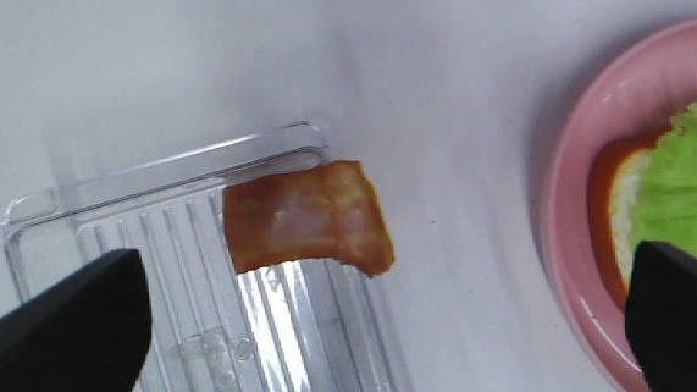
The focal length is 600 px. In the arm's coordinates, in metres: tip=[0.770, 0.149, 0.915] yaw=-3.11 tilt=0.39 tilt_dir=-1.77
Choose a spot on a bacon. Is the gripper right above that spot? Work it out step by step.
Bacon: pixel (319, 211)
Spot straight below the gripper: (354, 216)
Offset right in the picture ≈ -0.013 m
Offset up in the picture ≈ -0.007 m
Picture right, in the arm's axes = (cos(yaw), sin(yaw)) = (cos(-3.11), sin(-3.11)) = (-1.000, -0.032)
Picture up, in the arm's axes = (-sin(yaw), cos(yaw)) = (0.032, -1.000)
Move = offset right × picture right + offset up × picture up = -0.013 × (-1.000, -0.032) + (-0.007) × (0.032, -1.000) = (0.013, 0.007) m
Goal = tip + move = (0.770, 0.149) + (0.013, 0.007) = (0.783, 0.156) m
Distance to move = √(0.013² + 0.007²) = 0.015 m
Lined up (within 0.02 m)? 0.015 < 0.02, so yes
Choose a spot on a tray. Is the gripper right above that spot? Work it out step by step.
Tray: pixel (266, 358)
Spot straight below the gripper: (354, 216)
Offset right in the picture ≈ -0.038 m
Offset up in the picture ≈ -0.080 m
Picture right, in the arm's axes = (cos(yaw), sin(yaw)) = (cos(-3.11), sin(-3.11)) = (-1.000, -0.032)
Picture up, in the arm's axes = (-sin(yaw), cos(yaw)) = (0.032, -1.000)
Move = offset right × picture right + offset up × picture up = -0.038 × (-1.000, -0.032) + (-0.080) × (0.032, -1.000) = (0.035, 0.081) m
Goal = tip + move = (0.770, 0.149) + (0.035, 0.081) = (0.805, 0.230) m
Distance to move = √(0.035² + 0.081²) = 0.088 m
Lined up (within 0.02 m)? 0.088 ≥ 0.02, so no
